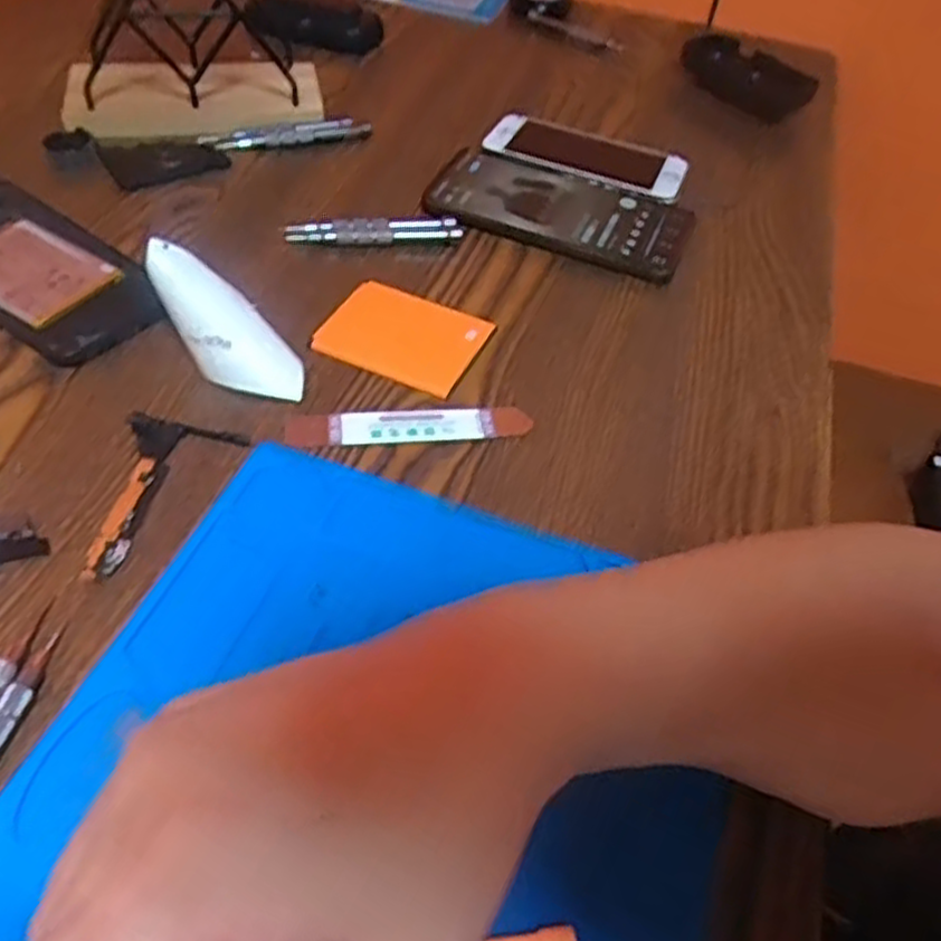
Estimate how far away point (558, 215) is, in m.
0.539
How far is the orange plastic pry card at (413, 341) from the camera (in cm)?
45.8
